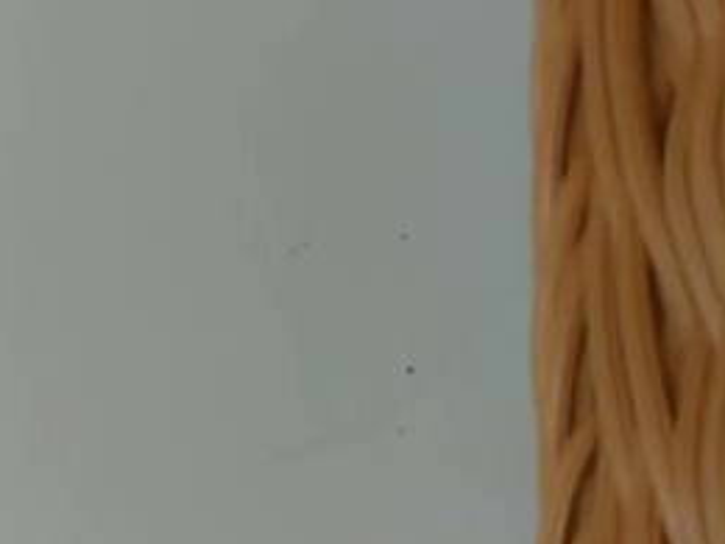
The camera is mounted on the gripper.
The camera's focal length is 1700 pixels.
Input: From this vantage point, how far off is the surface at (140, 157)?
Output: I'd say 25.8 centimeters.
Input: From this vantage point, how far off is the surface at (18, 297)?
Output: I'd say 25.0 centimeters.
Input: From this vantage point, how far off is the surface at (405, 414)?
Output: I'd say 27.1 centimeters.
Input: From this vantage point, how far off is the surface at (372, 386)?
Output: I'd say 26.9 centimeters.
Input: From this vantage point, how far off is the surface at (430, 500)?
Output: I'd say 27.1 centimeters.
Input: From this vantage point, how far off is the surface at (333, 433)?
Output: I'd say 26.5 centimeters.
